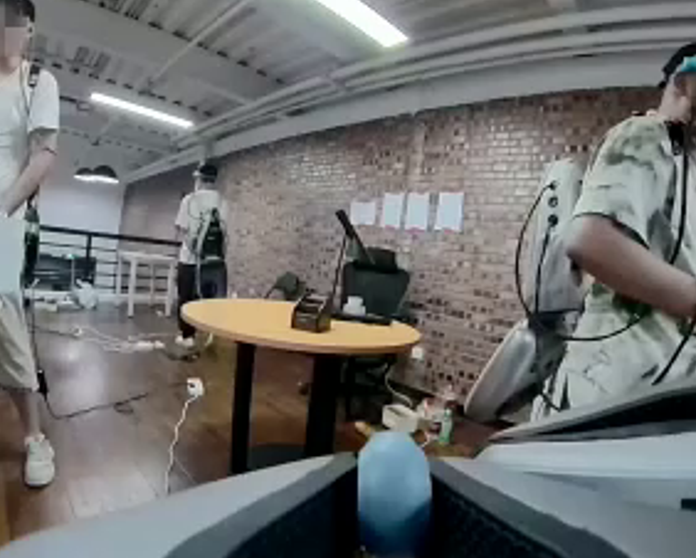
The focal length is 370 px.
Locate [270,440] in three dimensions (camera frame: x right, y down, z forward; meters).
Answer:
(-0.448, 0.912, 2.000)

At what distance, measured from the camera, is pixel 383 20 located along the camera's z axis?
1888 mm

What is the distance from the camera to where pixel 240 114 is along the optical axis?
169.04 inches

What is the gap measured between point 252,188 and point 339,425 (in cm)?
346.8

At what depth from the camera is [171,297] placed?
15.665 feet

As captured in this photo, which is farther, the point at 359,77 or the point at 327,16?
the point at 359,77

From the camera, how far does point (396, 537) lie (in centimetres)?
8.9

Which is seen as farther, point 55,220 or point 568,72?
point 55,220

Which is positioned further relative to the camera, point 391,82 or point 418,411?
point 391,82

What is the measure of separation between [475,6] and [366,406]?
119.52 inches

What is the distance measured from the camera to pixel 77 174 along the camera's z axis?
4.66 metres

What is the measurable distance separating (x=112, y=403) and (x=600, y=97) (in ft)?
12.36

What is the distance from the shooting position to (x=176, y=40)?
3.22 metres

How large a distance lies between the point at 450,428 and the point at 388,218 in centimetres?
181.7

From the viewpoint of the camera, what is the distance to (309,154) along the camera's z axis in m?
4.01

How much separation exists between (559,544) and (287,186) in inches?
172.79

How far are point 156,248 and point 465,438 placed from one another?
189.82 inches

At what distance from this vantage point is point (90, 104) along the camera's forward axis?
4.43 meters

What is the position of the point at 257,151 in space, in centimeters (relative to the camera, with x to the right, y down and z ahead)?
(-120.3, -167.5, 474.6)

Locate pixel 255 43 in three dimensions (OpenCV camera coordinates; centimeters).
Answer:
(-95.2, -233.2, 331.4)

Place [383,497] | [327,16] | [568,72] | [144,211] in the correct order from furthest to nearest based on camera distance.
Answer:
[144,211], [327,16], [568,72], [383,497]

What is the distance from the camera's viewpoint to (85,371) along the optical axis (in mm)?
2493

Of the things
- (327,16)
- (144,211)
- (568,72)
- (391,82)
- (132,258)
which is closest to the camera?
(568,72)
